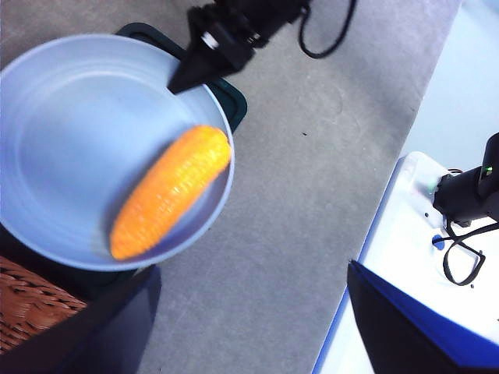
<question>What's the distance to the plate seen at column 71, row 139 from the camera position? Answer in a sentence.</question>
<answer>Measured from the camera, the plate seen at column 71, row 139 is 30.4 centimetres away.</answer>
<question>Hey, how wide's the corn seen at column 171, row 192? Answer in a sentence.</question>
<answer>The real width of the corn seen at column 171, row 192 is roughly 4.6 centimetres.</answer>
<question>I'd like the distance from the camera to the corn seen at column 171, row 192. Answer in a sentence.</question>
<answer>The picture puts the corn seen at column 171, row 192 at a depth of 29.7 centimetres.</answer>
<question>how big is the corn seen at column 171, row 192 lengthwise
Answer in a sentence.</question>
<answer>The length of the corn seen at column 171, row 192 is about 14.2 centimetres.</answer>
